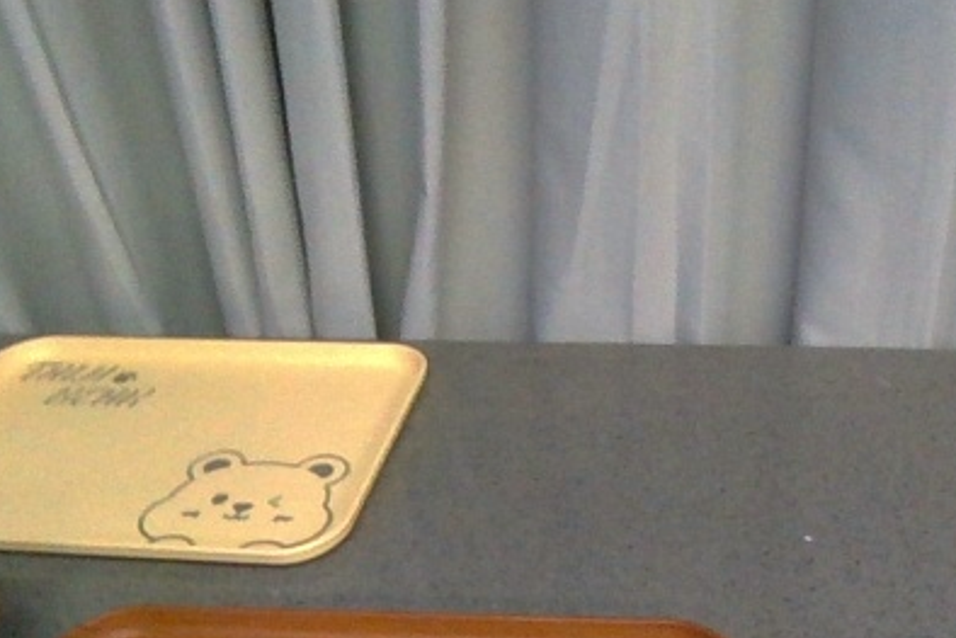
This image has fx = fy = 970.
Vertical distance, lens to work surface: 31.8 cm
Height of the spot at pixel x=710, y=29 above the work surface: 21.6 cm
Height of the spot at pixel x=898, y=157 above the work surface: 14.9 cm
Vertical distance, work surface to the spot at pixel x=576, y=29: 21.8 cm
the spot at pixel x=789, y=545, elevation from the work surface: 0.0 cm
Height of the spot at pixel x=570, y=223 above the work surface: 9.4 cm
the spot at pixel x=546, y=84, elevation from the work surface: 18.4 cm
